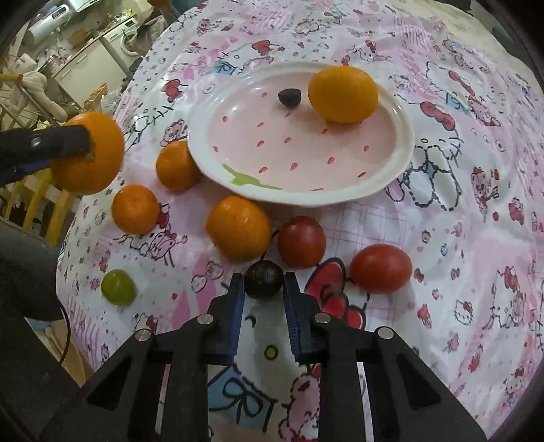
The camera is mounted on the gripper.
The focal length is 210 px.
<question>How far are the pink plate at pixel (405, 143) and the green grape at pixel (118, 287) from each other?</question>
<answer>0.248 m</answer>
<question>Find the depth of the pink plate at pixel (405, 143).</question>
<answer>0.126 m</answer>
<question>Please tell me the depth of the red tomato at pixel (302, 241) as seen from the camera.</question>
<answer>0.120 m</answer>
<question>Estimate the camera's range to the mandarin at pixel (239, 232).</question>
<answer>0.119 m</answer>
